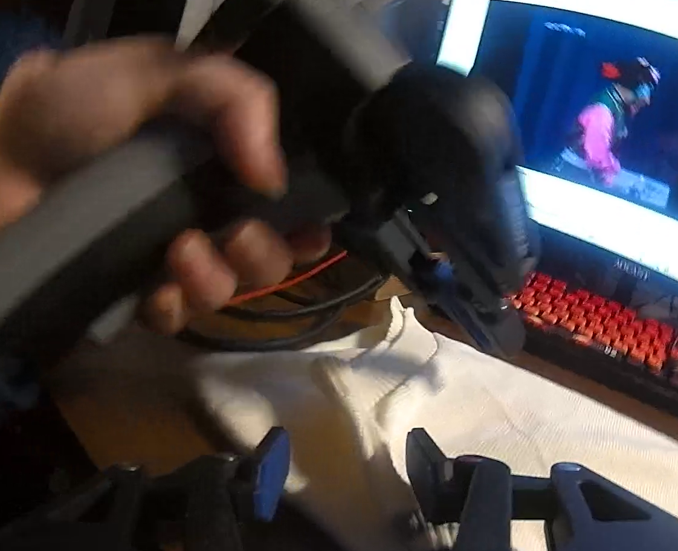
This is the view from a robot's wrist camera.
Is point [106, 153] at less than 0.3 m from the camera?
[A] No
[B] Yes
B
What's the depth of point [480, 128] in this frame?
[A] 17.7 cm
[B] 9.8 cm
B
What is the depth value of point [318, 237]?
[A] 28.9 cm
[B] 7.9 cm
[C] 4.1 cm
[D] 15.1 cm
D
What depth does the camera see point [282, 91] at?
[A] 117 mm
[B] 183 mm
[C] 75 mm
A
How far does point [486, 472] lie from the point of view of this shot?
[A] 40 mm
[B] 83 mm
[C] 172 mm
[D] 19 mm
B
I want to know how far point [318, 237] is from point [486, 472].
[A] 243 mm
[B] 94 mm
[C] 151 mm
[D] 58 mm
B
